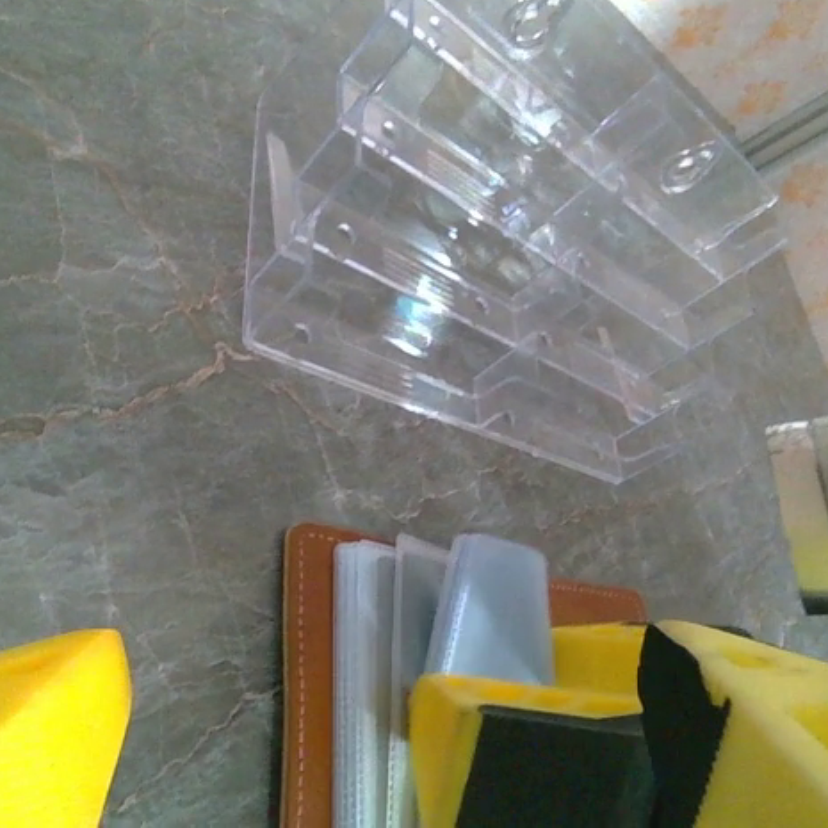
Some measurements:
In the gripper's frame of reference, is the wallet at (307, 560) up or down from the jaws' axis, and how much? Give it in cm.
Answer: 5cm down
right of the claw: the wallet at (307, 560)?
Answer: no
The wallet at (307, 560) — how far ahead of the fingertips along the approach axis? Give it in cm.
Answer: 8cm
